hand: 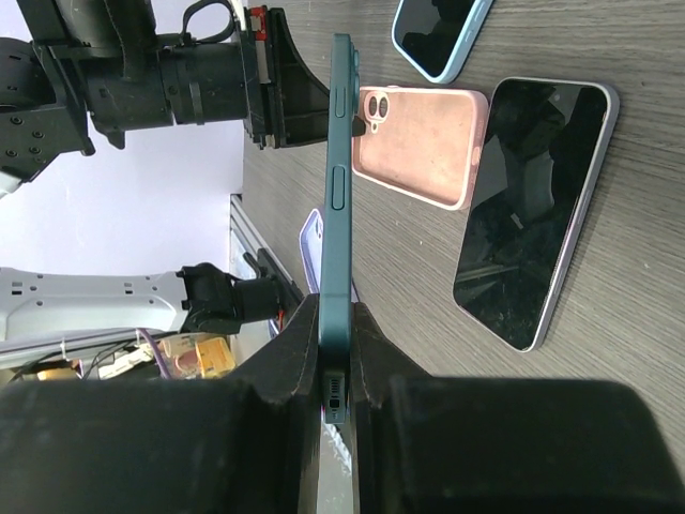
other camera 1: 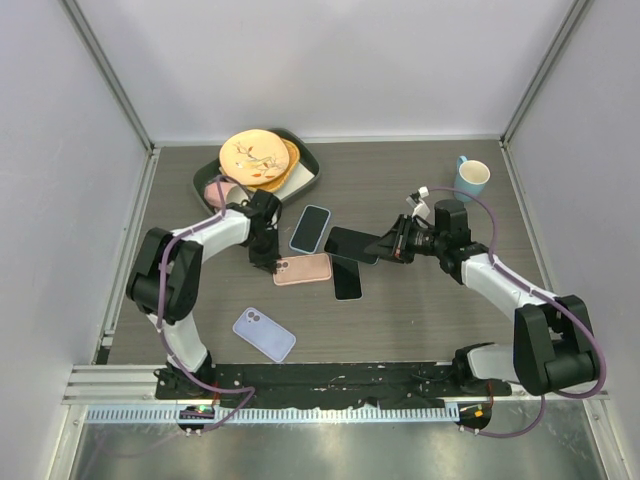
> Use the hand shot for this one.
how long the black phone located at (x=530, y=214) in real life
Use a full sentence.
From one end to the other, the black phone located at (x=530, y=214) is roughly 5.7 inches.
